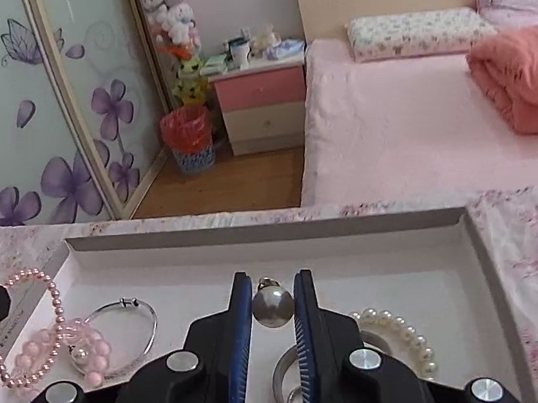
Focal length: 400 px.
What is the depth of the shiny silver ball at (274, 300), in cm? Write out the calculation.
Actual size ≈ 1.4 cm
Edges: (265, 326), (281, 285)
Size in the image = √((281 − 265)² + (326 − 285)²) = 44 px
Distance = focal length × actual size ÷ size in the image = 400 × 1.4 ÷ 44 = 12.7 cm
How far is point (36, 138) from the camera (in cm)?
125.1
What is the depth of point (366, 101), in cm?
125.4
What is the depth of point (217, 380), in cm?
7.2
